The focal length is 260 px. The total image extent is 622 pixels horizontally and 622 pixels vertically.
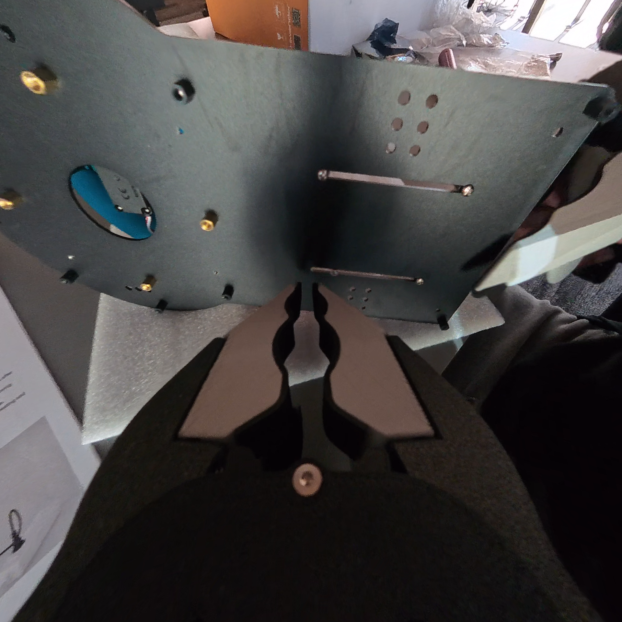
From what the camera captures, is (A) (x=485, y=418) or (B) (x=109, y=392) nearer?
(B) (x=109, y=392)

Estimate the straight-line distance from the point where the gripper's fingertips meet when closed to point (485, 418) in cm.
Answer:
22.8

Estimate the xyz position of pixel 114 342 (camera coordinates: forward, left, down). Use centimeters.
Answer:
(18.4, 13.9, 2.2)

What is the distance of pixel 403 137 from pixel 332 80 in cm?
3.2

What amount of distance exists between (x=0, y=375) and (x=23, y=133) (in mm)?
165

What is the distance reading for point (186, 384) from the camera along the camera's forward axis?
0.076 meters

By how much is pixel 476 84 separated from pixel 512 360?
0.997 ft

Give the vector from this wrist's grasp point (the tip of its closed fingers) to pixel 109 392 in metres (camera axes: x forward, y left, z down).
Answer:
(0.014, 0.129, 0.067)

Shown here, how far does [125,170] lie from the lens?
0.113m

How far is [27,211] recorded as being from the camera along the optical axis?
126 mm

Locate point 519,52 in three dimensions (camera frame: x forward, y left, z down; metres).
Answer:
(0.444, -0.354, -0.440)

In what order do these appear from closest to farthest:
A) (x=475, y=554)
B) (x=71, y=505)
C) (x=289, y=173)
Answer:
(x=475, y=554) → (x=289, y=173) → (x=71, y=505)

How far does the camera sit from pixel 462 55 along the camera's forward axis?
1.441ft

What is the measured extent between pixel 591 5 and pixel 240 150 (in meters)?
4.908

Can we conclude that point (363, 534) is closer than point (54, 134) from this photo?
Yes

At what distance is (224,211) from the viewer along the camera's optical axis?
0.409 feet

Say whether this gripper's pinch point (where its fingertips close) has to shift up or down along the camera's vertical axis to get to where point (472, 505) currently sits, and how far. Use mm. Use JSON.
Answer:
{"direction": "down", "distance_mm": 52}

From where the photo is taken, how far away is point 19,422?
0.161m

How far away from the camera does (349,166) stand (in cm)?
10.5

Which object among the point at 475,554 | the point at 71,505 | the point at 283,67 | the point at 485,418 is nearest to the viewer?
the point at 475,554

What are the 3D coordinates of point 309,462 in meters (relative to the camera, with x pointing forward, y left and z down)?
(0.148, 0.001, 0.086)

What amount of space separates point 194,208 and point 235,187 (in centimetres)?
2.4

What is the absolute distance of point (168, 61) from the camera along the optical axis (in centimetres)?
8.5

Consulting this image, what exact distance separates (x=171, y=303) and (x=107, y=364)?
0.057 metres

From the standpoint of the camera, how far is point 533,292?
3.545 ft

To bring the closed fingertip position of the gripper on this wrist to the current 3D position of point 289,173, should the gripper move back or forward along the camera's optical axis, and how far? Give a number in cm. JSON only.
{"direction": "back", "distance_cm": 4.5}
